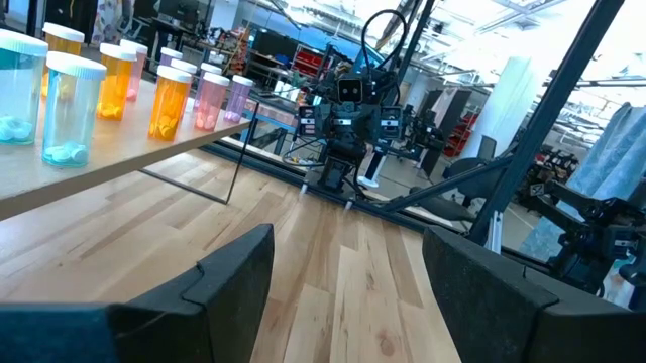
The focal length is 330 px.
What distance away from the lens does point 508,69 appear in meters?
4.429

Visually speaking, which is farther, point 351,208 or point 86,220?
point 351,208

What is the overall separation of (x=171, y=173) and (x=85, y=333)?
23.73 inches

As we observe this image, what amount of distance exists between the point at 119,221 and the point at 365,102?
0.445m

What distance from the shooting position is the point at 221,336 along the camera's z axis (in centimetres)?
6.3

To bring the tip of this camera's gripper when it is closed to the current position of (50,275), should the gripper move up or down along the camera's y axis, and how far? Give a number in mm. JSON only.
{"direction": "down", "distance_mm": 64}

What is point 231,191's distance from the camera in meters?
0.582

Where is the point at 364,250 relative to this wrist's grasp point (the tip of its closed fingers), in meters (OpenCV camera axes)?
(0.060, 0.097, 0.464)

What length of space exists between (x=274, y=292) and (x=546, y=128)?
0.621 m

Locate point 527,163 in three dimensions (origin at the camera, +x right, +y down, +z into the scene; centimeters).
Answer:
(42.2, -4.3, 67.7)

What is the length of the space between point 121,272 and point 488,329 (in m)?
0.356

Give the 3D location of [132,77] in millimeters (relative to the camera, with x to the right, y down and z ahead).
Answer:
(-220, -122, 370)

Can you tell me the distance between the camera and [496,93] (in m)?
4.530

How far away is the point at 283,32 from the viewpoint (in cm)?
420.1

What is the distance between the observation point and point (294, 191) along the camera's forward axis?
723 millimetres

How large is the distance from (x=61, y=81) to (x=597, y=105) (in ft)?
17.600

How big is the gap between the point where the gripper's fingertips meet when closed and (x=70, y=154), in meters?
0.185

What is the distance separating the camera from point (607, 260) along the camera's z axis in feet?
2.391

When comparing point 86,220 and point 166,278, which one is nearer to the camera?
point 166,278

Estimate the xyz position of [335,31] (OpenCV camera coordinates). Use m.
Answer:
(0.132, -1.911, 4.078)

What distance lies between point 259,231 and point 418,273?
520 mm

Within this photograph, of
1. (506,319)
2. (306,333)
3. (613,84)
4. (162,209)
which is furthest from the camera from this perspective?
(613,84)

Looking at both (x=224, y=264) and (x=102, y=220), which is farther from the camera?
(x=102, y=220)

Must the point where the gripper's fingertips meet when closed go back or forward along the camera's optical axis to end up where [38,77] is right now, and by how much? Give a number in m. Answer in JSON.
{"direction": "forward", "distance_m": 0.082}

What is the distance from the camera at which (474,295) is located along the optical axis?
3.06 inches

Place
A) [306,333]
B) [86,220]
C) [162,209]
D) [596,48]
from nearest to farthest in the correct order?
[306,333] → [86,220] → [162,209] → [596,48]

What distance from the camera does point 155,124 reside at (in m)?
0.285
